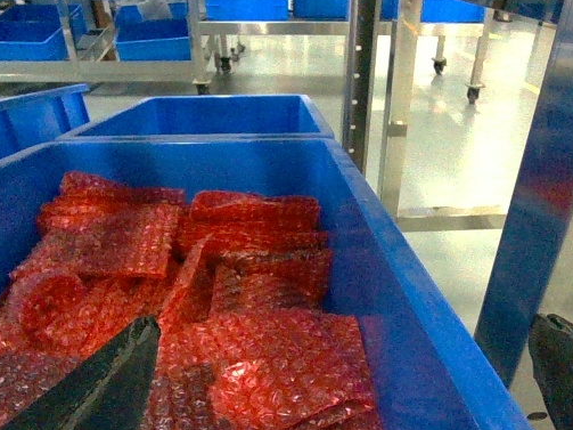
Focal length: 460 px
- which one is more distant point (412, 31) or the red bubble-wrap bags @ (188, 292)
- point (412, 31)
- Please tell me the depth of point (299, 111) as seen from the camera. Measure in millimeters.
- 998 millimeters
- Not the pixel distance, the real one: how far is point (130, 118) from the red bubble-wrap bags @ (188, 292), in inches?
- 22.5 inches
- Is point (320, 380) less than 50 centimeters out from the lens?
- yes
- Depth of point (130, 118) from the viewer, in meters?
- 0.836 meters
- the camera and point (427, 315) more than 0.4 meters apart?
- no
